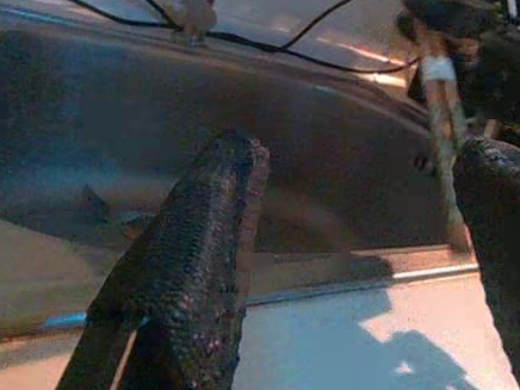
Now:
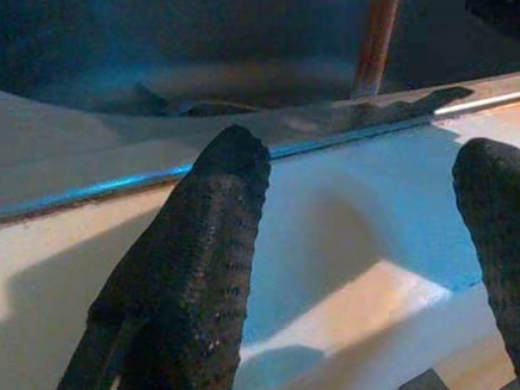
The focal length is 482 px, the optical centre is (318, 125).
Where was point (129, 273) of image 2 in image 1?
on the gripper
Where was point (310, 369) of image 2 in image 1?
out of view
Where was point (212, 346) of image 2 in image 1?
on the gripper
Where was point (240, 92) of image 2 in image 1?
hidden
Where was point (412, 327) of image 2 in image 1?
out of view
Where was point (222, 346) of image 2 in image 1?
on the gripper
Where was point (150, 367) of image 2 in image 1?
on the gripper
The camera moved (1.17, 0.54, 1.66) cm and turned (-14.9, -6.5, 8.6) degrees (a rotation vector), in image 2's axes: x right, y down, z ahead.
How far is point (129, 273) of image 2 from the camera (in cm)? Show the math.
In image 1: it moves with the camera, so can't triangulate
Depth by eye ≈ 6.4 cm
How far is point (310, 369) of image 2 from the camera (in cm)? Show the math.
In image 1: out of view, so can't triangulate
Depth by eye ≈ 10.1 cm
